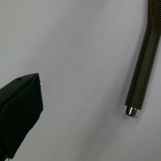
In the real scene, the spot at pixel (108, 56) and the comb located at (150, 50) are separated by 51 millimetres, point to point.
In camera coordinates, the spot at pixel (79, 84) has a depth of 194 millimetres.
The 3D distance between the spot at pixel (62, 144) and the spot at pixel (45, 41) comes to 129 millimetres.
The spot at pixel (45, 41) is at a depth of 205 millimetres.
The comb located at (150, 50) sits 164 millimetres from the camera.
